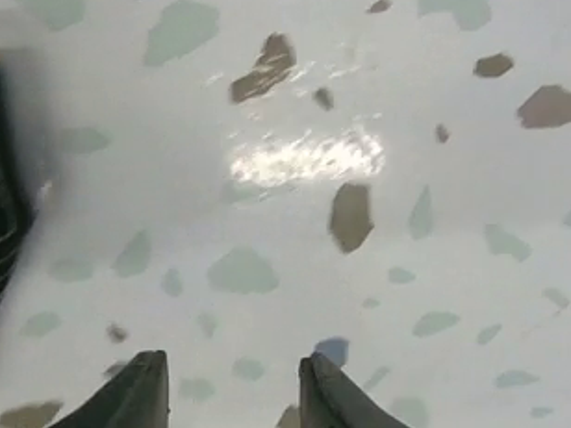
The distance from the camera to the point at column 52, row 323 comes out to 19.5 cm.
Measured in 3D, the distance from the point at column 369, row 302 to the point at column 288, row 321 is 2.5 cm.
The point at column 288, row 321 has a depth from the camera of 21.1 cm.
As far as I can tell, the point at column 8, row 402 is 20.1 cm from the camera.
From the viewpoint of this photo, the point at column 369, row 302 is 21.5 cm away.
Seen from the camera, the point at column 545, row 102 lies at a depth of 20.4 cm.
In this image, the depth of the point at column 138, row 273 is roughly 19.6 cm.
